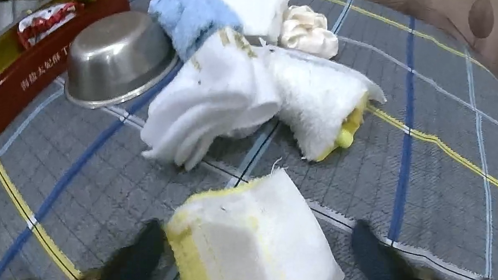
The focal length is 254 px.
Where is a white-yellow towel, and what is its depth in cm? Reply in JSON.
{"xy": [325, 102], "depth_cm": 13.6}
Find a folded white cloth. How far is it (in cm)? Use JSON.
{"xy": [259, 4], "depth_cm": 20.2}
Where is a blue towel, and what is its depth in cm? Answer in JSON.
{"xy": [193, 16], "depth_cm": 18.9}
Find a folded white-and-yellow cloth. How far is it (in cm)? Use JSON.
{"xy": [254, 259], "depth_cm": 9.9}
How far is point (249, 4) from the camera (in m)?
0.206
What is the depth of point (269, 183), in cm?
11.6
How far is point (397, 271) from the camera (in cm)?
7.2
